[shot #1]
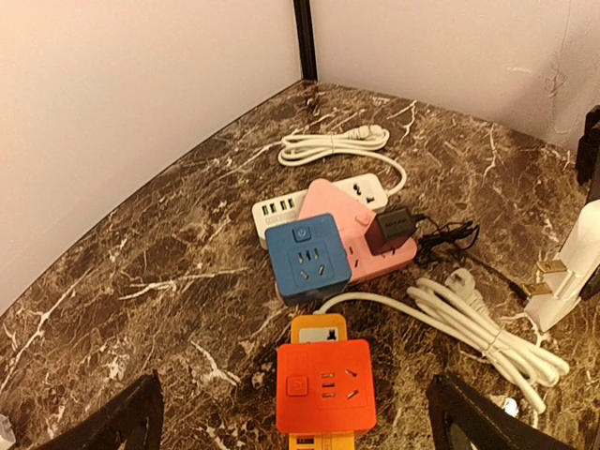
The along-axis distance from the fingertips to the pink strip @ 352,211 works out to 245 millimetres.
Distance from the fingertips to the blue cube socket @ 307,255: 164 millimetres.
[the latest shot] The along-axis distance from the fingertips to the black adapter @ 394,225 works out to 188 millimetres.
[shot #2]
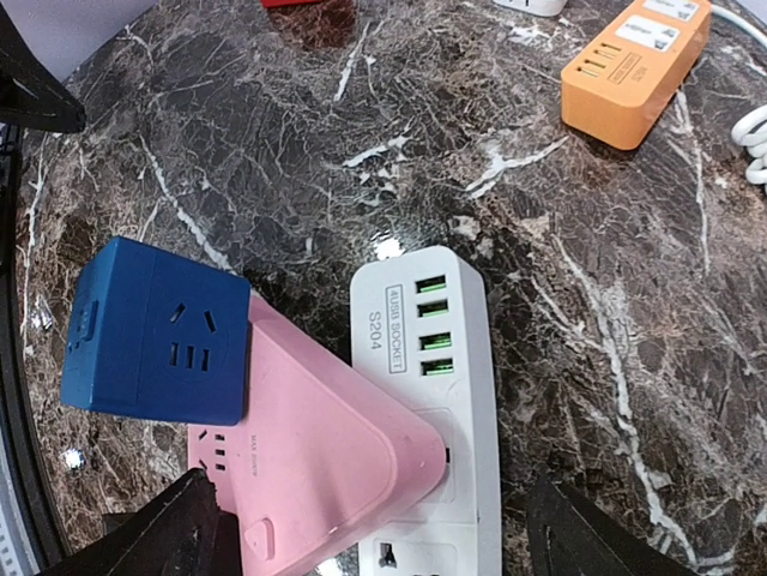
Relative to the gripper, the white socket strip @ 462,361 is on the right.
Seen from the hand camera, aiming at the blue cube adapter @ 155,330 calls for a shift up.
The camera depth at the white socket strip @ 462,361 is 139 millimetres.
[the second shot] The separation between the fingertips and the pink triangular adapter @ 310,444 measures 38 millimetres.
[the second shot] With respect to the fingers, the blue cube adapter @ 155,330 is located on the left.
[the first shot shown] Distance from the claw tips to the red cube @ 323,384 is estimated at 97 millimetres.
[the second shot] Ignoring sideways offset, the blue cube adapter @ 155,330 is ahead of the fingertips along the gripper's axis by 42 millimetres.
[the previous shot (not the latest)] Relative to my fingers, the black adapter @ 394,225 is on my right.
